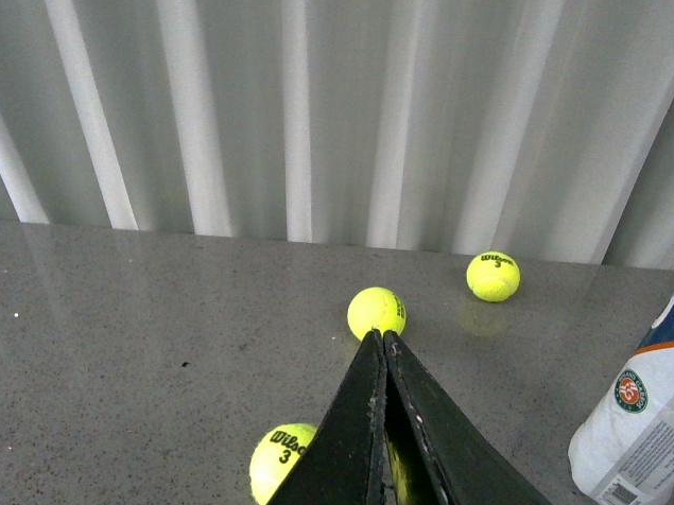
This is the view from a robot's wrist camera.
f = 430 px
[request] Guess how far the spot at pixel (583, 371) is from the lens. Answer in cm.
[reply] 47.9 centimeters
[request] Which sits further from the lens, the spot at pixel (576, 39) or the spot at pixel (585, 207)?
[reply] the spot at pixel (585, 207)
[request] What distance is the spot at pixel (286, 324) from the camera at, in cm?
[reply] 51.9 centimeters
